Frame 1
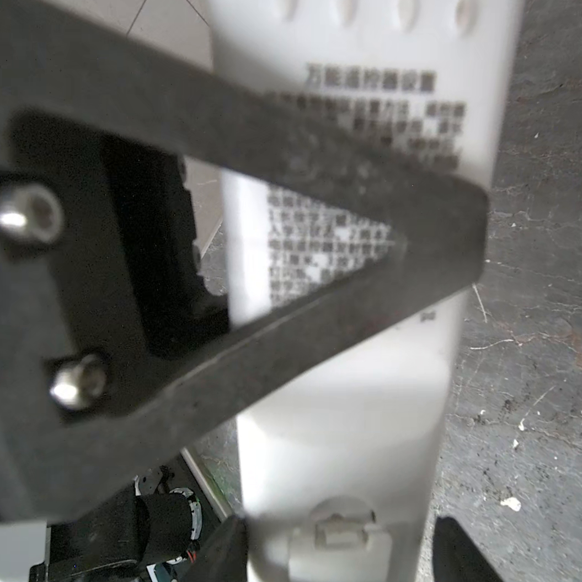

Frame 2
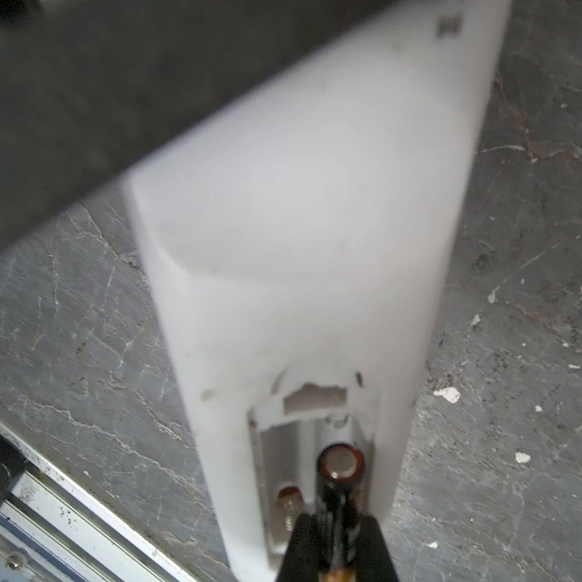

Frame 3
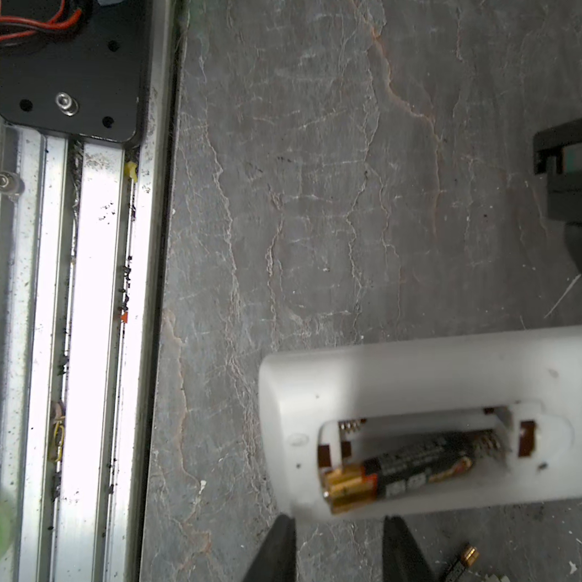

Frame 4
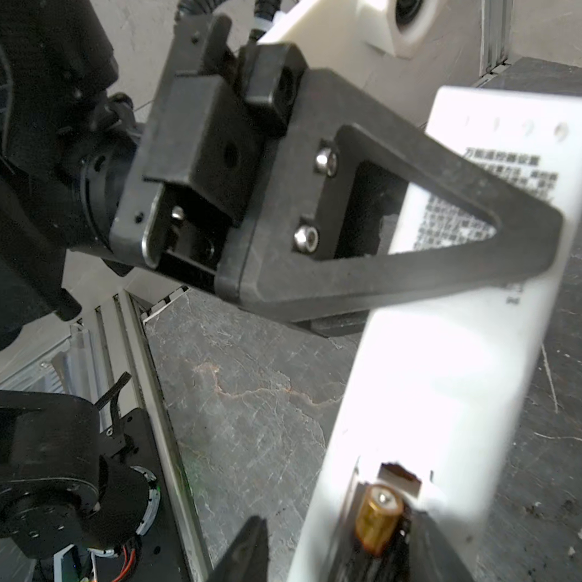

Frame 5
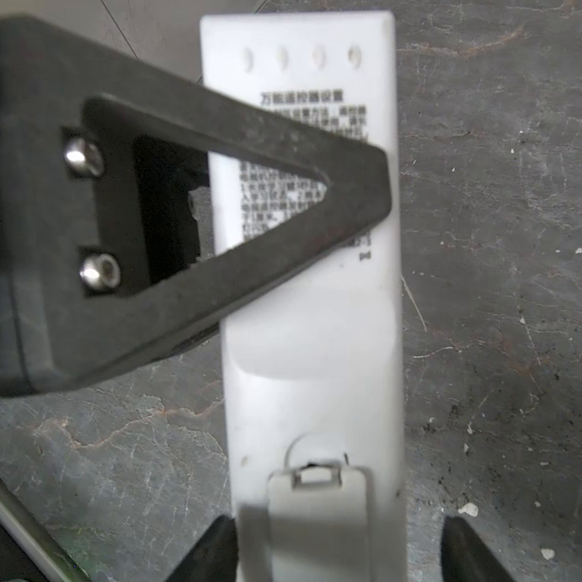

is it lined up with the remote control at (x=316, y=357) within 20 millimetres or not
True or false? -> false
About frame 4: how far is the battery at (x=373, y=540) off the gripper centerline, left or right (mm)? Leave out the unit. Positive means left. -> -10
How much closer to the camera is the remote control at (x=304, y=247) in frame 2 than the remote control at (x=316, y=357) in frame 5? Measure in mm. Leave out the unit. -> 41
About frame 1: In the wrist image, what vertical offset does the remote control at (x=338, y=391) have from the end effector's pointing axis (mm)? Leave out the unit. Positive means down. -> -41
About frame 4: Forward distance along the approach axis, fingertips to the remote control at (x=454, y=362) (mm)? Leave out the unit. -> 24
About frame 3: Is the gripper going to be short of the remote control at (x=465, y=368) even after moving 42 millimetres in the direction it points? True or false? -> false
